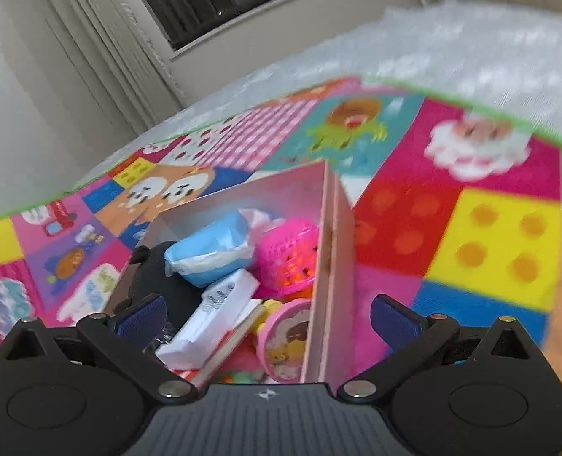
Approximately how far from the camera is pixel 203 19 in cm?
168.9

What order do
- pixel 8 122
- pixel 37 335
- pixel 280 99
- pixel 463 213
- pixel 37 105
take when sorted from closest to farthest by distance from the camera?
1. pixel 37 335
2. pixel 463 213
3. pixel 280 99
4. pixel 8 122
5. pixel 37 105

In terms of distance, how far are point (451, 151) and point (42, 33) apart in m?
2.286

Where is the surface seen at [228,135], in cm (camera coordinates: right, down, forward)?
(-10.4, -18.6, 60.4)

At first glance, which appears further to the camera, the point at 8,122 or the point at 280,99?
the point at 8,122

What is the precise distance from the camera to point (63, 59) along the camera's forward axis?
57.85 inches

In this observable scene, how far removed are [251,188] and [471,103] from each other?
0.295 m

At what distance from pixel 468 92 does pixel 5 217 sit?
0.940 metres

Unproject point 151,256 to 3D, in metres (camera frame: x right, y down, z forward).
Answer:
(-0.107, 0.024, 0.245)

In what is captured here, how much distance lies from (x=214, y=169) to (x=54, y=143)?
1.280 meters

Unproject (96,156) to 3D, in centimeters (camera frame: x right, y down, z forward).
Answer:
(-106.2, -41.3, 155.4)

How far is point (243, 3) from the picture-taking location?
5.415 feet

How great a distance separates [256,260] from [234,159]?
0.316 metres

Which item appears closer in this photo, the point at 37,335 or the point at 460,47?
the point at 37,335

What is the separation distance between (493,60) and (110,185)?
0.873 meters

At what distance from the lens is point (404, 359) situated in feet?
0.218

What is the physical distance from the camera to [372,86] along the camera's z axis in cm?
47.7

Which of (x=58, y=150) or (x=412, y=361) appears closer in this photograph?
(x=412, y=361)

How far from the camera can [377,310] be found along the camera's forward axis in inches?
4.74

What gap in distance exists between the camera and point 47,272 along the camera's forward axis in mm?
509

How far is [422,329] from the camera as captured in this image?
8.5 centimetres

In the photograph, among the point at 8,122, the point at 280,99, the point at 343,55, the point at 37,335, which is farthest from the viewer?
the point at 8,122

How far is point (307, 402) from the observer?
0.054 m
